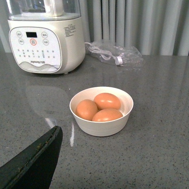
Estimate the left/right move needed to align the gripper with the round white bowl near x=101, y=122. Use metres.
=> 0.023 m left
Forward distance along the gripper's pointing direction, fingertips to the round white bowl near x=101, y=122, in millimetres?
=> roughly 123 mm
